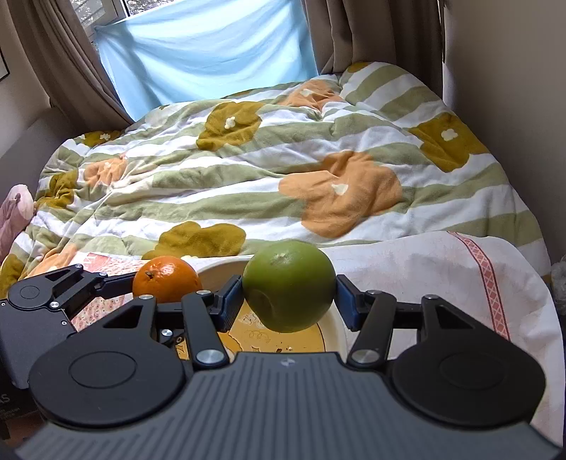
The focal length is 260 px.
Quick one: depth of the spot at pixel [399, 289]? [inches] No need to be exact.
The depth is 10 in.
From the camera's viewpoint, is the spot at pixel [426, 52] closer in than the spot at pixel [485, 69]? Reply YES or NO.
NO
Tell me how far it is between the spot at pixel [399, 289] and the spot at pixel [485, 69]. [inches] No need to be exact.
Close to 37 in.
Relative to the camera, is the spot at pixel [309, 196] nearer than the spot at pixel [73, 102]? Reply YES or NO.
YES
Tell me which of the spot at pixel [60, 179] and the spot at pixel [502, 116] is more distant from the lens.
I'd go with the spot at pixel [60, 179].
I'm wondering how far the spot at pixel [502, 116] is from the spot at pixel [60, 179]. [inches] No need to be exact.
I get 71 in.
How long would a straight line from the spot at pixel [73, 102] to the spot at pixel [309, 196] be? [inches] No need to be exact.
Best guess: 60 in.
